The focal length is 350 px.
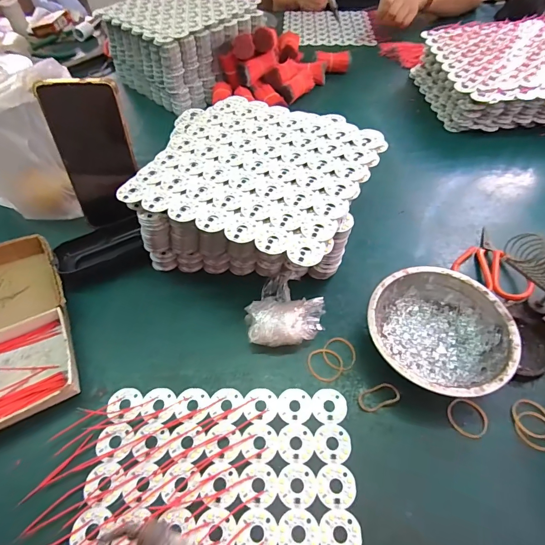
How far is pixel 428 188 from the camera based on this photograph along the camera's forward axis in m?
0.474

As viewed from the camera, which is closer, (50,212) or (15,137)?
(15,137)

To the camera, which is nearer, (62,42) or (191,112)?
(191,112)

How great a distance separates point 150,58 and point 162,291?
0.418m

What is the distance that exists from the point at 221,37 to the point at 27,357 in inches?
21.78

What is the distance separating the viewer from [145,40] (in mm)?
545

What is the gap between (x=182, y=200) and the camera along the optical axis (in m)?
0.337

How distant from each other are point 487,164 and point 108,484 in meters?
0.594

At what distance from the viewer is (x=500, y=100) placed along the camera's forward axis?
1.649ft

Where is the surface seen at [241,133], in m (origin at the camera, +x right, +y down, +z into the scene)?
(-0.036, -0.160, 0.404)

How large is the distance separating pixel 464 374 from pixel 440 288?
86 millimetres

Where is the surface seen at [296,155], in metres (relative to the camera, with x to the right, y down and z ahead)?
(0.026, -0.127, 0.380)

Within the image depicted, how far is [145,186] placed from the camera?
35.1 cm

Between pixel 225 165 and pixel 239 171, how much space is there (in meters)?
0.018

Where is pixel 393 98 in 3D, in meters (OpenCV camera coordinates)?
(0.218, -0.312, 0.629)

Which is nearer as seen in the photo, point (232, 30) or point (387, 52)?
point (232, 30)

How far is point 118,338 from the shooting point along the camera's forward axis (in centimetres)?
35.7

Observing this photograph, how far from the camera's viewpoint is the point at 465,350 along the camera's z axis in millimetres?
339

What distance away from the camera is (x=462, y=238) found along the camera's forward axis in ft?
1.414

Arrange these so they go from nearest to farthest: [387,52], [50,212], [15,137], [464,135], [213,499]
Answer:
[213,499], [15,137], [50,212], [464,135], [387,52]

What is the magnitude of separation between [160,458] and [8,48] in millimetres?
787

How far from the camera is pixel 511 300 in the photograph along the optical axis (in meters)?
0.365

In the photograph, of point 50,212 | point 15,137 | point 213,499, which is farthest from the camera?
point 50,212
